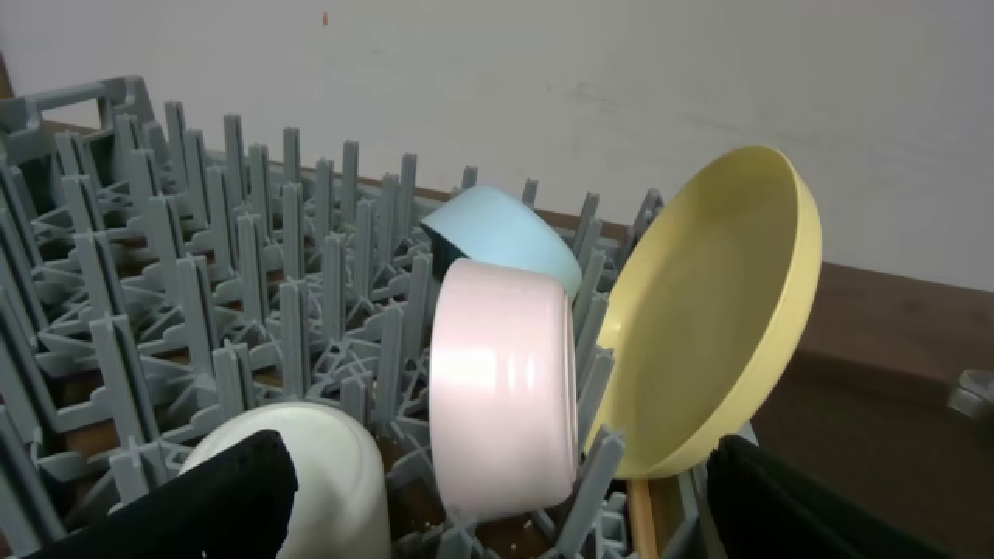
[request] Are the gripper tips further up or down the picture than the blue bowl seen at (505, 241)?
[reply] down
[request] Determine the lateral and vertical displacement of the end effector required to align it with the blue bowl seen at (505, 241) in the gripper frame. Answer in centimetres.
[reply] right 0.3 and down 3.5
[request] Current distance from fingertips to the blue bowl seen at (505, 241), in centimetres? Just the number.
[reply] 20.3
